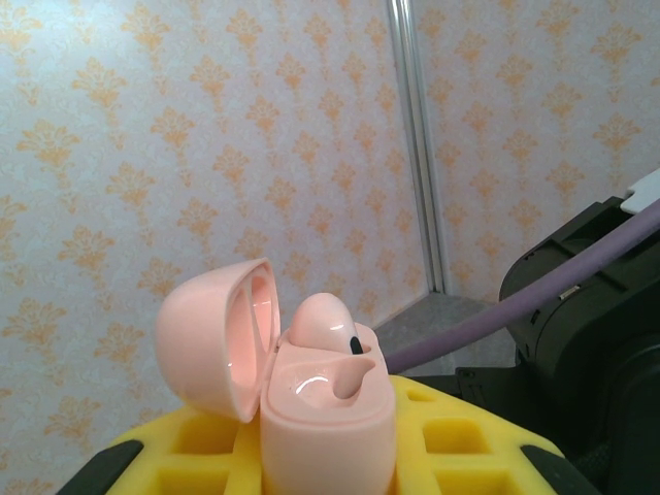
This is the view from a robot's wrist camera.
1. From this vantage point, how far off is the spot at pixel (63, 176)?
about 459 mm
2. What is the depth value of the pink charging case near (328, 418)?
about 53 mm
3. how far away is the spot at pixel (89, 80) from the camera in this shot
about 469 mm
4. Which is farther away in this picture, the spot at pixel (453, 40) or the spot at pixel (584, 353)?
the spot at pixel (453, 40)
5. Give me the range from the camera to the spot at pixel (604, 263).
about 126 mm
